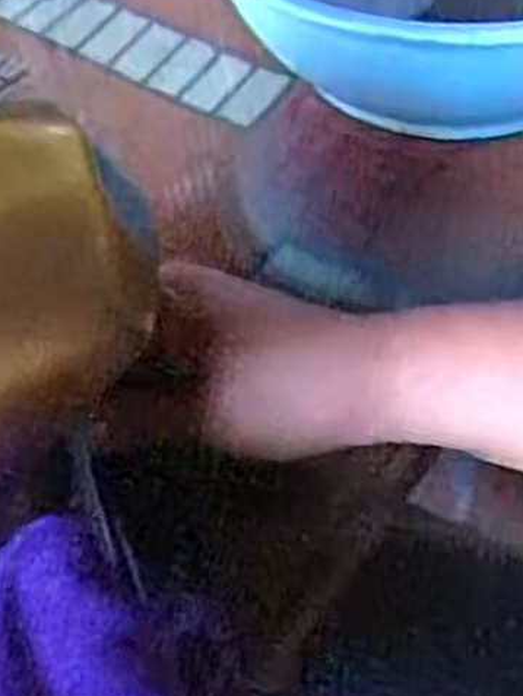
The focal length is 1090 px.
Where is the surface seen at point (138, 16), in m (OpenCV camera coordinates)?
(-0.073, -0.194, 0.621)

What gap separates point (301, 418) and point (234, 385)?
26 millimetres

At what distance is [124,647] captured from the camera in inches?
10.78

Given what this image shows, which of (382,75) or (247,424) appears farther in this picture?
(382,75)

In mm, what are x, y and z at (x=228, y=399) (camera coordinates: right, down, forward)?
(-11, 17, 379)

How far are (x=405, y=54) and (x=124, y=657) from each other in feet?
0.884

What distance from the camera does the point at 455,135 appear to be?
1.679ft

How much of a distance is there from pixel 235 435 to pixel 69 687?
136mm

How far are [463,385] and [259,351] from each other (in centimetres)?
7.1

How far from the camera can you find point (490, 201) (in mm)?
521

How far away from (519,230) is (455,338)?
0.536ft

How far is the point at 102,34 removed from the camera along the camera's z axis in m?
0.627

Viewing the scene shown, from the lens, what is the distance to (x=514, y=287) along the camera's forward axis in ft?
1.775

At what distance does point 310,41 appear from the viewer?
456 mm

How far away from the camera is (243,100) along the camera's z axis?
570mm

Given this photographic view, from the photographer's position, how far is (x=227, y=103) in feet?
1.882

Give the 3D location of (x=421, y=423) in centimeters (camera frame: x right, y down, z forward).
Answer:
(5.5, 2.5, 38.1)

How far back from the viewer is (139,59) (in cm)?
59.9

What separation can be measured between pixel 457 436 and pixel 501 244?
0.176 metres
